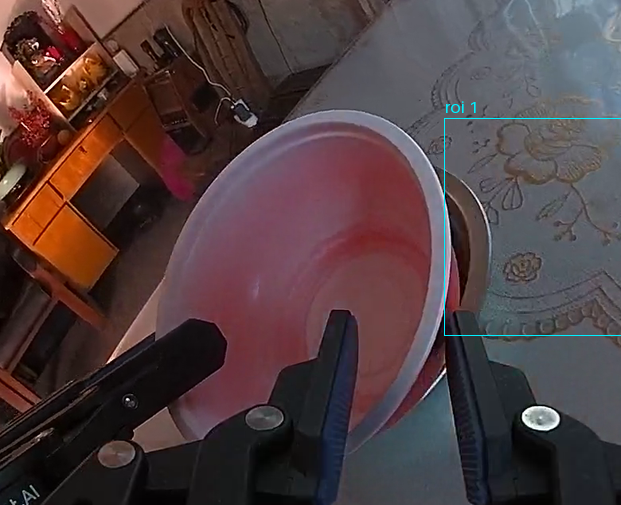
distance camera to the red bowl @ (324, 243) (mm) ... 188
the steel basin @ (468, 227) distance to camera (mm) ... 213
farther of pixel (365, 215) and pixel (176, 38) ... pixel (176, 38)
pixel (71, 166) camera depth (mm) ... 2482
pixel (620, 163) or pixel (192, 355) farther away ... pixel (620, 163)
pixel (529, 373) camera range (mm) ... 204
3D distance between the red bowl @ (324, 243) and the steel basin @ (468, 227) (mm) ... 71
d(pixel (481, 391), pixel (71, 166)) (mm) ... 2806
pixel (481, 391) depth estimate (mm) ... 85
